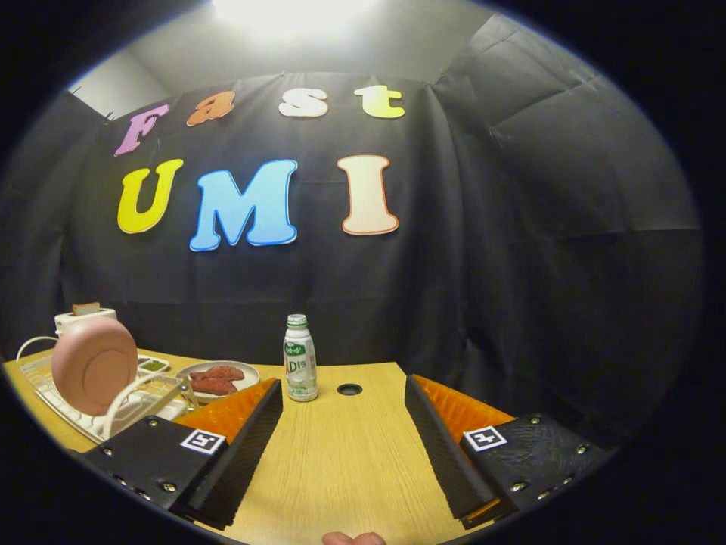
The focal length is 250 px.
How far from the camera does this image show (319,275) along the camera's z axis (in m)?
0.663

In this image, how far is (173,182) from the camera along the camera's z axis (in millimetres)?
605

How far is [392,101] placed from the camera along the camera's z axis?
2.489ft

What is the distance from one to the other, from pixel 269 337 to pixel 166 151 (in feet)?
2.902

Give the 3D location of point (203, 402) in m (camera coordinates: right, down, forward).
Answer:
(-0.291, 0.274, 0.327)

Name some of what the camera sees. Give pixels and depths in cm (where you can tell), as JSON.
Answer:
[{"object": "pink plate", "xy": [94, 365]}, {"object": "white dish rack", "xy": [52, 393]}, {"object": "small bottle", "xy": [300, 357], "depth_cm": 41.1}]

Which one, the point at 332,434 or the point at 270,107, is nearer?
the point at 332,434

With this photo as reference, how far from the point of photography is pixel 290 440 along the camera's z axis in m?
0.281

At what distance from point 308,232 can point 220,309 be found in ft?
1.180

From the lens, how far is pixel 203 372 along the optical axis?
46.1 centimetres

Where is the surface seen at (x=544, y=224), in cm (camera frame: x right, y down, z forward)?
(41.8, -13.0, 44.8)

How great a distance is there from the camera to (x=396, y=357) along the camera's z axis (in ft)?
2.289

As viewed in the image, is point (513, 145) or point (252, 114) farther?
point (252, 114)

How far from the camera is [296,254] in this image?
656 mm

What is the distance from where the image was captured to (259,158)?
0.659 m

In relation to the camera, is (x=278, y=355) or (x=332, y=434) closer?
(x=332, y=434)

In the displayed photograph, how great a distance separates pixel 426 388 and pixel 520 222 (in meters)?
0.575

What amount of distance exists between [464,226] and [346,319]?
48.1 cm
